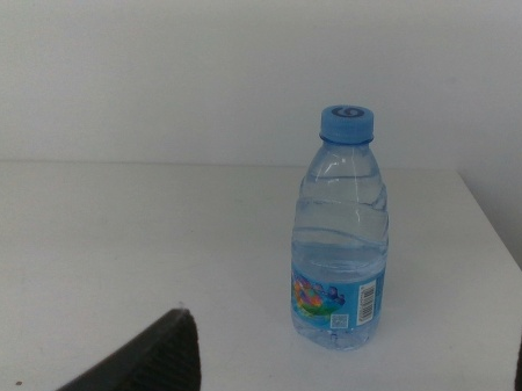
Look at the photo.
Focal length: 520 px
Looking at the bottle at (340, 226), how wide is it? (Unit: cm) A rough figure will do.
Approximately 6 centimetres.
